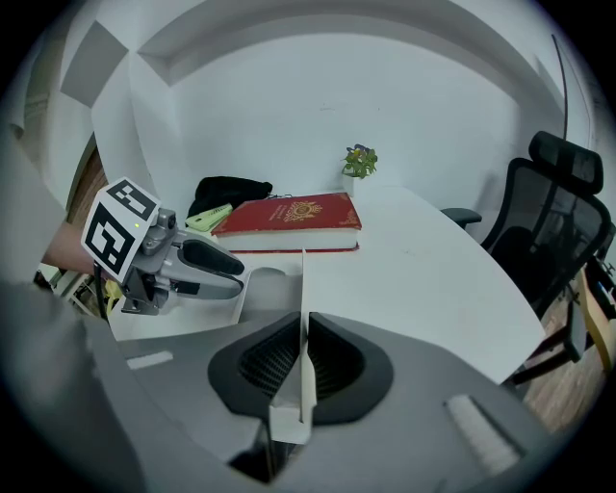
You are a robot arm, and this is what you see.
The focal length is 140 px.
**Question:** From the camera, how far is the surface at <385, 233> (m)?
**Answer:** Approximately 0.267 meters.

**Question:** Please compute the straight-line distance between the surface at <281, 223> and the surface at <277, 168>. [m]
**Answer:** Approximately 0.342 meters.

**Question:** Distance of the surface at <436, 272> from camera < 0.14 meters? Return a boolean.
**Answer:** False

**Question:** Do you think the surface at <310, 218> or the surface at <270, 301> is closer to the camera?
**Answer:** The surface at <270, 301>.

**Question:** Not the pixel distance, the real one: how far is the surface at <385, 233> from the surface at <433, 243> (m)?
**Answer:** Approximately 0.097 meters.

